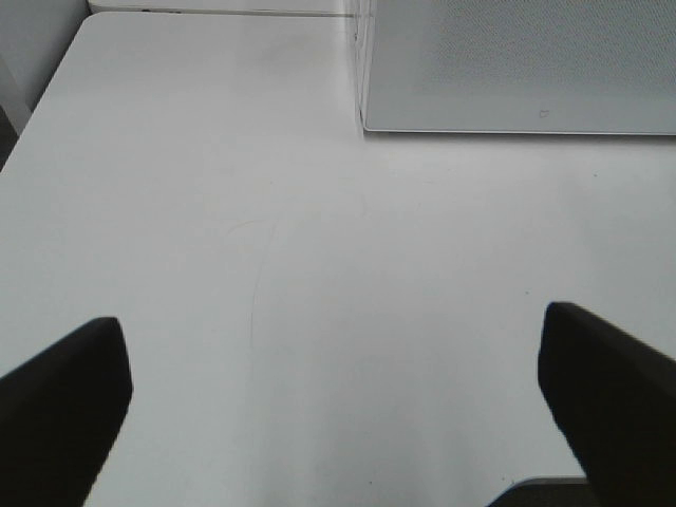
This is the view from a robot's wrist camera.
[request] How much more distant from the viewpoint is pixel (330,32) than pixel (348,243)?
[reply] 0.206 metres
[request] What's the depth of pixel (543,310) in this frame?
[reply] 0.396 metres
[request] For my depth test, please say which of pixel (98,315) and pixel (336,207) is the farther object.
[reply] Pixel (336,207)
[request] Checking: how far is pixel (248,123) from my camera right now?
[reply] 0.529 metres
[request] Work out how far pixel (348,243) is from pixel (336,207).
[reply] 0.041 metres
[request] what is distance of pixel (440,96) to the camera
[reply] 0.477 metres
